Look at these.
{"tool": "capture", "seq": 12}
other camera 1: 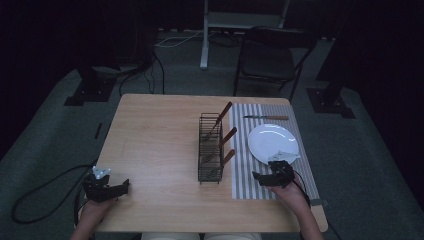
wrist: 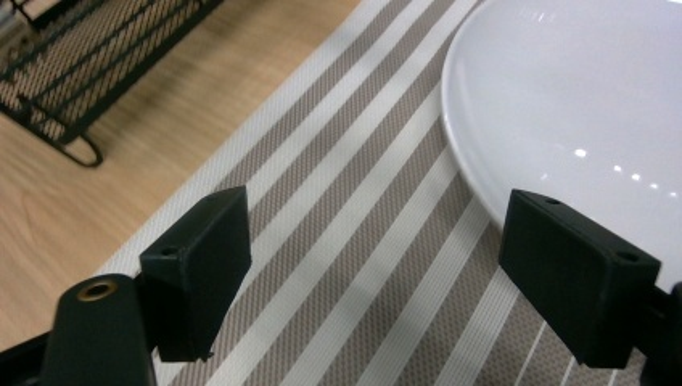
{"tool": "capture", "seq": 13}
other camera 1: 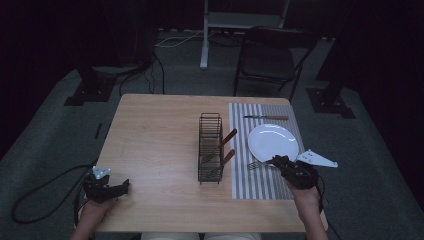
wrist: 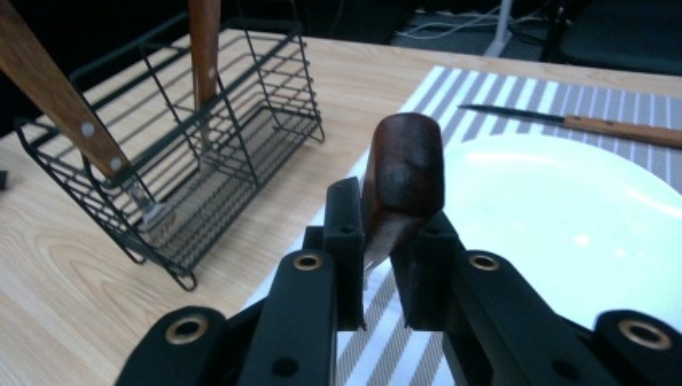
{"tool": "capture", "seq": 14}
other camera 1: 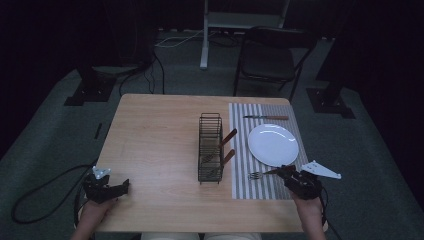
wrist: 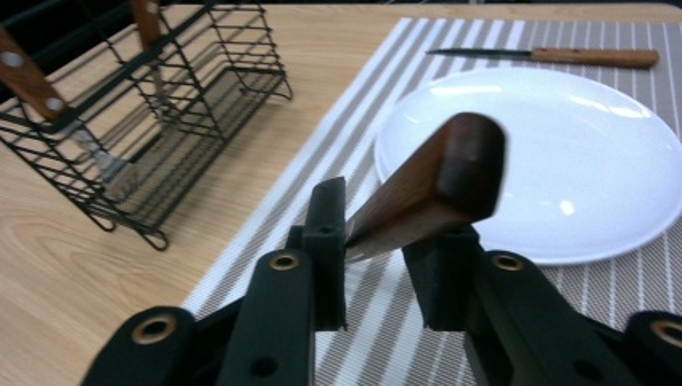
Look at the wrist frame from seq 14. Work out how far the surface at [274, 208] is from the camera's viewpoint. It's 27.8 cm away.
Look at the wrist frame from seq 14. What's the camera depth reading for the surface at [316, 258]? Maybe 7.7 cm.
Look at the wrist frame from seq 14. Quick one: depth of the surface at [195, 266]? It's 25.4 cm away.
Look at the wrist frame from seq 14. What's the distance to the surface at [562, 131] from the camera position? It's roughly 27.3 cm from the lens.
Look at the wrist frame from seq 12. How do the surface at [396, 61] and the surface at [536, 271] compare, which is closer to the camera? Should be the surface at [536, 271].
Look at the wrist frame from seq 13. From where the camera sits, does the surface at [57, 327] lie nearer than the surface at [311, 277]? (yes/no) No.
